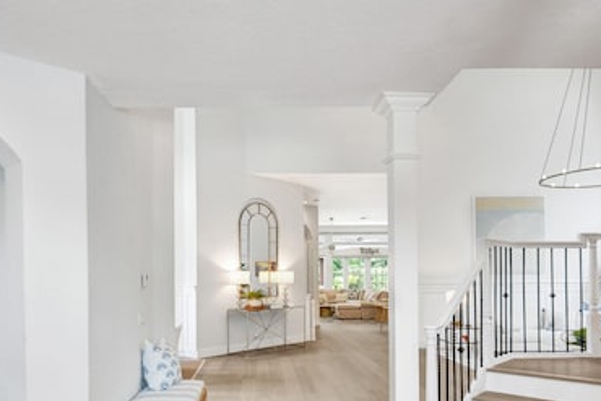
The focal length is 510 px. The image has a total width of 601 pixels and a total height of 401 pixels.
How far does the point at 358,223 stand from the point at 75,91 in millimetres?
12831

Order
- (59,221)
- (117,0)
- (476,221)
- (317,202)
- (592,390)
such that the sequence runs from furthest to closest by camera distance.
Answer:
(317,202) → (476,221) → (592,390) → (59,221) → (117,0)

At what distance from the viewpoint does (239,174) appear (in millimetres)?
8548

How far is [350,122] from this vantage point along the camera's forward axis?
8692 mm

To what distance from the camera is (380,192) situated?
10216 mm

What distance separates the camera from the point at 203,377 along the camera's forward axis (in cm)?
630

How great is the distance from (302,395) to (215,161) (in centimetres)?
417

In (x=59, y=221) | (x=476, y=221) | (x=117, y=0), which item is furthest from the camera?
(x=476, y=221)

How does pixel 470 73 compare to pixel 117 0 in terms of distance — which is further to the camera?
pixel 470 73

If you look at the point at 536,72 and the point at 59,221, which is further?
the point at 536,72

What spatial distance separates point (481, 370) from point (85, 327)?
2759mm

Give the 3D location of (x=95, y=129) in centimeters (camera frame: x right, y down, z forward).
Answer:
(-125, -42, 306)

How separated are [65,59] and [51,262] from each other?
109 cm

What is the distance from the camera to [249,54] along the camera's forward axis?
2.80 m

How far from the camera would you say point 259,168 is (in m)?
8.64

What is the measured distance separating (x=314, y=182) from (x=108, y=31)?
688cm

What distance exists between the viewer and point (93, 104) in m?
3.05

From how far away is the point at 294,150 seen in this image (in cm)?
864

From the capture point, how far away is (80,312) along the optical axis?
2.74 meters

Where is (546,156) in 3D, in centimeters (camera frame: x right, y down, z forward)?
(396, -67, 866)

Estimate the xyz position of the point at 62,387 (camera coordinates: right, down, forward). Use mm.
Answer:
(-1316, 1030, 2638)

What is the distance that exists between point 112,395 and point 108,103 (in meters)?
1.92

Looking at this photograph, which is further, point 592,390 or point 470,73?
point 470,73
